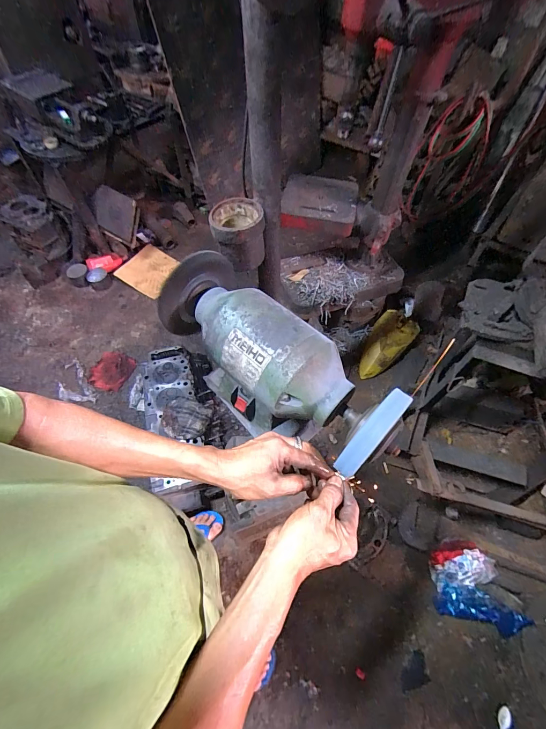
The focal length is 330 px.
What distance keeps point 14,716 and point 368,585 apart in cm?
122.0

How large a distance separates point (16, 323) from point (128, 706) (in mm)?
2027

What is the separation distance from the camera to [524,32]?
5.455 ft

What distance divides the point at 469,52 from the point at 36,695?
2510mm

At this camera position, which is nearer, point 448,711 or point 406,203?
point 448,711

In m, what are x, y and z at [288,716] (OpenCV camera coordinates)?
(0.044, 1.009, 0.948)

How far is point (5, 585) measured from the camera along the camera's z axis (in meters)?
0.188

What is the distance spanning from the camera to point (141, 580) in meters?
0.277

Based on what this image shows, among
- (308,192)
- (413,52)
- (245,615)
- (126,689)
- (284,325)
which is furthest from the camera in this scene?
(308,192)

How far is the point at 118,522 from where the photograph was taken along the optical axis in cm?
29.6

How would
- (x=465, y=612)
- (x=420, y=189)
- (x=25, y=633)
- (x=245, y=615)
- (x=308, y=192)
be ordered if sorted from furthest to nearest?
(x=420, y=189) > (x=308, y=192) > (x=465, y=612) > (x=245, y=615) > (x=25, y=633)

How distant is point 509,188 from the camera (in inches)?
76.51

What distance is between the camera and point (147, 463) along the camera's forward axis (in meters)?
0.373

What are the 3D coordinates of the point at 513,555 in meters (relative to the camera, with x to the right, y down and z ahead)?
(0.850, 0.675, 1.169)

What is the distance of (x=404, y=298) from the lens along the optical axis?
1.931 m

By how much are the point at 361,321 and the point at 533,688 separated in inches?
54.58

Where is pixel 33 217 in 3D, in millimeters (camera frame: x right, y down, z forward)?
(-1265, -775, 1747)

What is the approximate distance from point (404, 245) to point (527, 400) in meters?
1.280

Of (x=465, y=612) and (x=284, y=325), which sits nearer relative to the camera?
(x=284, y=325)

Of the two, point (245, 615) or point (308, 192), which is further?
point (308, 192)

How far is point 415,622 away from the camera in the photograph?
1.068 meters

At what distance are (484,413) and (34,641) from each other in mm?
1578

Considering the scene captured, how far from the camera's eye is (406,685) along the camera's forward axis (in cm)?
98.7
